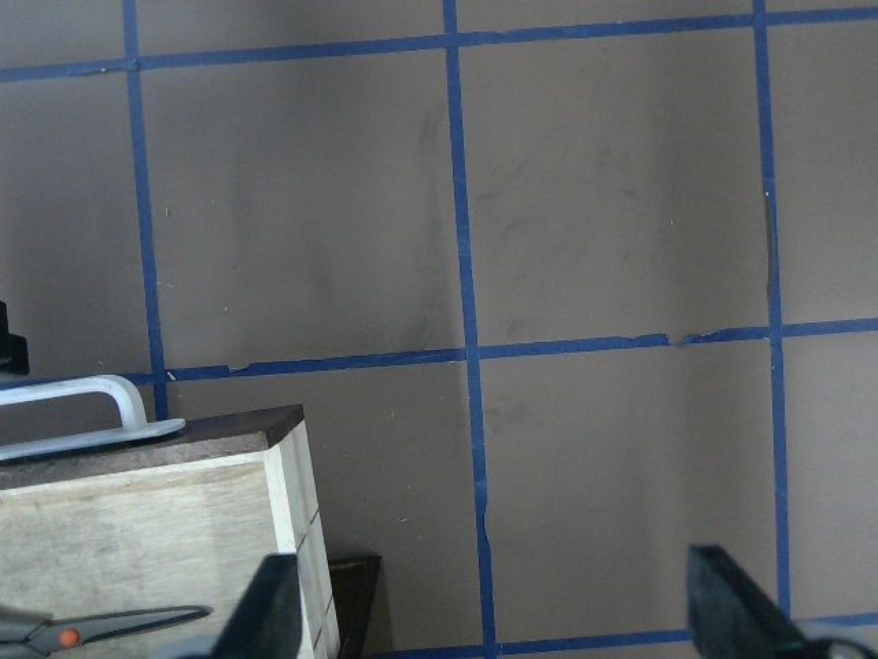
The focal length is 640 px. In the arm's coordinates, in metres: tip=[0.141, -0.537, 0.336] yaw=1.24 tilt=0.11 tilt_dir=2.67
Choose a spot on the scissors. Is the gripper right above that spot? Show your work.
Scissors: at (29, 634)
Spot straight below the gripper: (455, 409)
Gap right in the image ≈ -0.259 m
Gap up in the image ≈ -0.117 m
Image right, in the arm's axes = (cos(yaw), sin(yaw)) = (cos(1.24), sin(1.24)) = (0.325, 0.946)
Image up, in the arm's axes = (-sin(yaw), cos(yaw)) = (-0.946, 0.325)
Move = gap right * image right + gap up * image up = -0.259 * (0.325, 0.946) + (-0.117) * (-0.946, 0.325) = (0.027, -0.283) m
Target = tip + move = (0.141, -0.537) + (0.027, -0.283) = (0.168, -0.820) m
Distance to move = sqrt(0.027^2 + (-0.283)^2) = 0.284 m
Lined up (within 0.02 m)? 0.284 >= 0.02, so no
